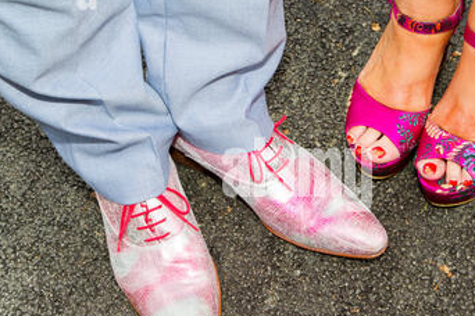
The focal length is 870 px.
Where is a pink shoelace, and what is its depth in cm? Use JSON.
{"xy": [147, 216], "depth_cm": 89.8}
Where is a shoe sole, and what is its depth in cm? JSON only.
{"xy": [196, 165], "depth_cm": 98.2}
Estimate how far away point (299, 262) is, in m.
0.944
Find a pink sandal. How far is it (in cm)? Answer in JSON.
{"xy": [467, 148], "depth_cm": 92.8}
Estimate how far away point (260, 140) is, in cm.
89.4
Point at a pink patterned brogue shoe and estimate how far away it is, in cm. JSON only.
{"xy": [296, 196], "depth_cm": 92.4}
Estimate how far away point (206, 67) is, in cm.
79.9
